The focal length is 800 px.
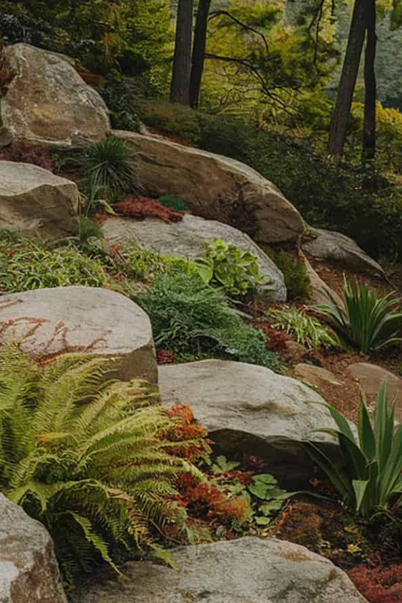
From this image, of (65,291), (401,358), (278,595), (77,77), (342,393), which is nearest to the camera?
(278,595)

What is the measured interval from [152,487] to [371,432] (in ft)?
5.89

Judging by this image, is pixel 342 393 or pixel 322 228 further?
pixel 322 228

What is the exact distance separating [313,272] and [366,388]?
405 cm

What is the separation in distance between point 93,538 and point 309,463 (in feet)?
7.83

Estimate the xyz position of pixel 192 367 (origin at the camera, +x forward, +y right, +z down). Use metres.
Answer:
(6.30, -0.07, 0.52)

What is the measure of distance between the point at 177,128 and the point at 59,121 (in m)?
3.06

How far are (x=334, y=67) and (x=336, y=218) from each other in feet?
43.5

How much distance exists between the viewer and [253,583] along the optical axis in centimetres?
371

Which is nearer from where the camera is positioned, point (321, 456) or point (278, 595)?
point (278, 595)

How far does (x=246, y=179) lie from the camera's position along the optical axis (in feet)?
38.6

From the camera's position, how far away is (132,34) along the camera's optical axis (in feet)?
74.2

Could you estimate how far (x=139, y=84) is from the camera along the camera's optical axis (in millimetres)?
16742

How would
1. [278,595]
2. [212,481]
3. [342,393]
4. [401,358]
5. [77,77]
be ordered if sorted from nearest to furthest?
1. [278,595]
2. [212,481]
3. [342,393]
4. [401,358]
5. [77,77]

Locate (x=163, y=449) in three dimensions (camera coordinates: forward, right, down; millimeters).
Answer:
(4811, -230, 887)

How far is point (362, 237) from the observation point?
48.3 feet

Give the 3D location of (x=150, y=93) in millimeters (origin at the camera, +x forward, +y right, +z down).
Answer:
(17312, -1109, -4577)

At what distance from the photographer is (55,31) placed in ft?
54.1

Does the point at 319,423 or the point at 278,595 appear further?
the point at 319,423

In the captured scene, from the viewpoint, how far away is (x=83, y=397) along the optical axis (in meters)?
4.23

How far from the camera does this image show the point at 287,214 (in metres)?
11.7

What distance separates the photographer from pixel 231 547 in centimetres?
399

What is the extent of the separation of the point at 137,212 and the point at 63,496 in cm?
680
